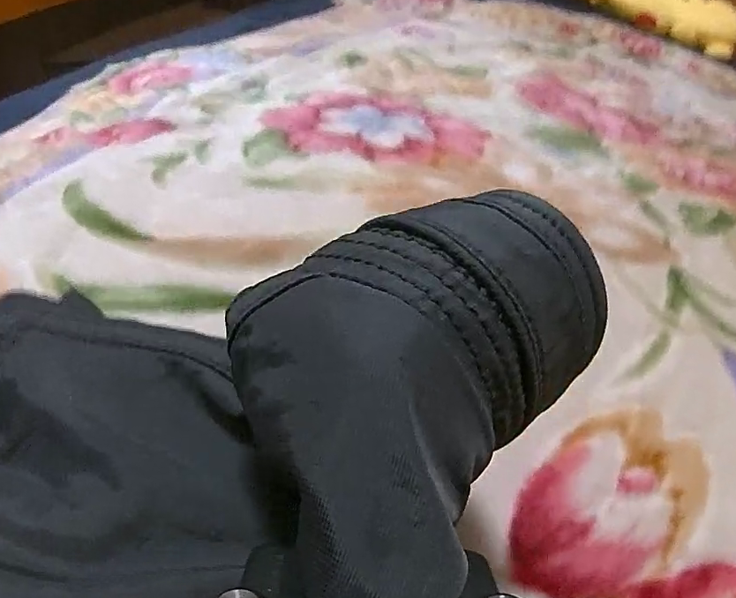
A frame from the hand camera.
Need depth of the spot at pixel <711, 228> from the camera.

roughly 41.4 centimetres

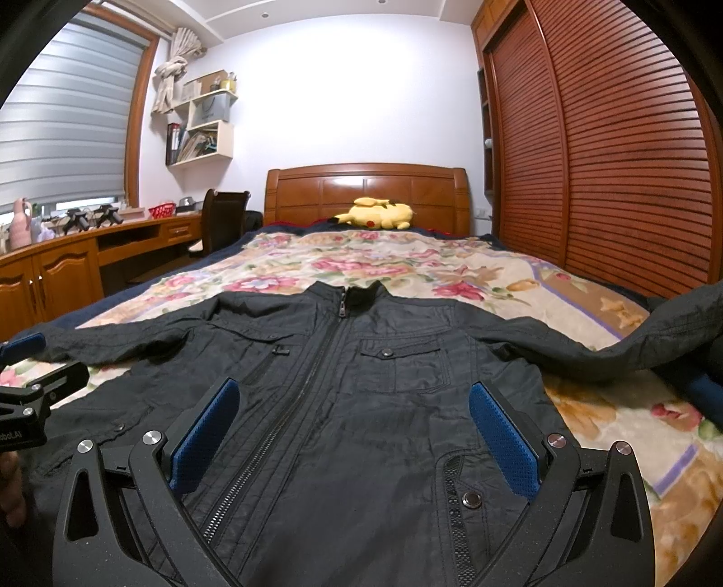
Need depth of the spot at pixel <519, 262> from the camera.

roughly 72.2 centimetres

